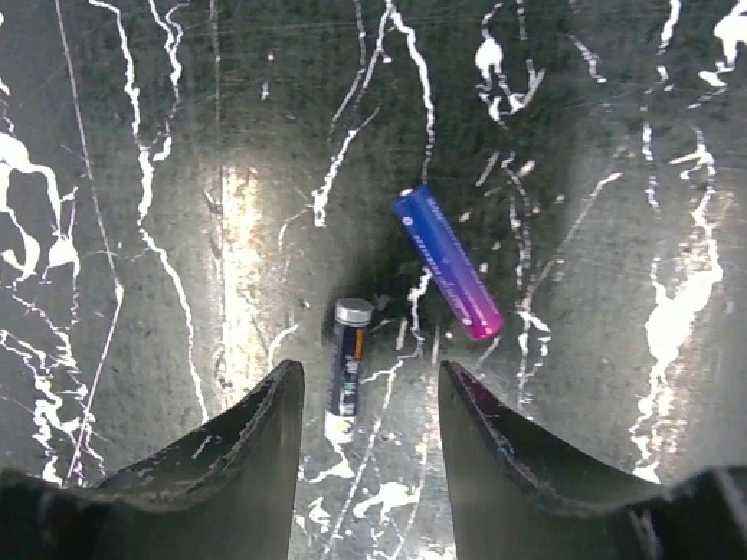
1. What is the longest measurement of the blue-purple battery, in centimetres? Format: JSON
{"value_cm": 4}
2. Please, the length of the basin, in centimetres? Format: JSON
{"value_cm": null}
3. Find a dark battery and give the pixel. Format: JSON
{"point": [349, 367]}
